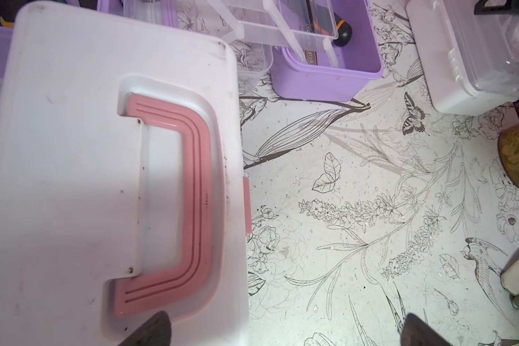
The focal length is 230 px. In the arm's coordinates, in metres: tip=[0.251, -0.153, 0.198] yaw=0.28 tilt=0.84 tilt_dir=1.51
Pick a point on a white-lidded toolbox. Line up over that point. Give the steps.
White-lidded toolbox: pixel (54, 133)
Spot straight below the gripper: (252, 305)
Gap right in the image ≈ -0.121 m
Gap up in the image ≈ 0.092 m
Image right, in the arm's axes = (cos(yaw), sin(yaw)) = (cos(0.28), sin(0.28)) = (0.961, 0.276)
Image up, in the arm's axes = (-sin(yaw), cos(yaw)) = (-0.276, 0.961)
Move = gap right * image right + gap up * image up = -0.121 * (0.961, 0.276) + 0.092 * (-0.276, 0.961) = (-0.142, 0.055) m
New position = tip + move = (0.251, -0.153) + (-0.142, 0.055) = (0.109, -0.098) m
Length of the move = sqrt((-0.142)^2 + 0.055^2) = 0.152 m
Already lined up (within 0.02 m)? 0.152 >= 0.02, so no
